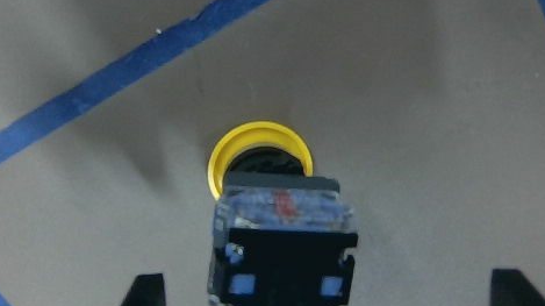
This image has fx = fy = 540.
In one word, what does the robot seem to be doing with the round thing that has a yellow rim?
Pressing
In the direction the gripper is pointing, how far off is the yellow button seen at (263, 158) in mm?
24 millimetres.
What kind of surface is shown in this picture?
It is a plain grey surface with strips of blue tape on it.
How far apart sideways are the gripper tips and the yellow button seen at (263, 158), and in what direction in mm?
Left by 19 millimetres.
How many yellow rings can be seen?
Just one.
